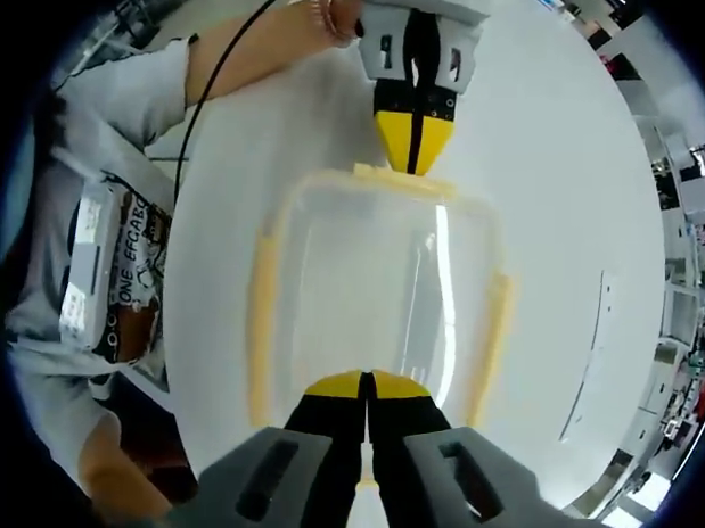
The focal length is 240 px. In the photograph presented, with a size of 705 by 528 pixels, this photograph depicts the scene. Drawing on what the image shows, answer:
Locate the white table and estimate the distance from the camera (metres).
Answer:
(558, 162), 0.217 metres

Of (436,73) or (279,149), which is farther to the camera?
(279,149)

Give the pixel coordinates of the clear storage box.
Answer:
(370, 293)

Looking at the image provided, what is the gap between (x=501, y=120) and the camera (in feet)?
0.701

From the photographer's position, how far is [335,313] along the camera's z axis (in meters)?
0.195

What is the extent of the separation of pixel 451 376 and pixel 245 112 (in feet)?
1.111

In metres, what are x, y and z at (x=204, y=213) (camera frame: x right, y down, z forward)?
(-0.140, -0.048, 0.193)

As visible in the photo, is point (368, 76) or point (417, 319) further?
point (417, 319)

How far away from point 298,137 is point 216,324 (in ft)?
0.617

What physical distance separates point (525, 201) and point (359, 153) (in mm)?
187

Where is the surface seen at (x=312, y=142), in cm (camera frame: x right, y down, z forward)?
(-3.8, -11.2, 20.0)

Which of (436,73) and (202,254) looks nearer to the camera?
(436,73)

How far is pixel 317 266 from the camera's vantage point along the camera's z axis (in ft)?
0.642

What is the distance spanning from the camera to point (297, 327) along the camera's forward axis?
19.3cm

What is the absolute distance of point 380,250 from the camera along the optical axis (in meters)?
0.199

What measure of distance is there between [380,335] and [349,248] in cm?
7.7

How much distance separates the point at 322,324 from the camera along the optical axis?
0.636 feet

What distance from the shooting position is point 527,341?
0.665 feet

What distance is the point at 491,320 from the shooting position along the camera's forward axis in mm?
201
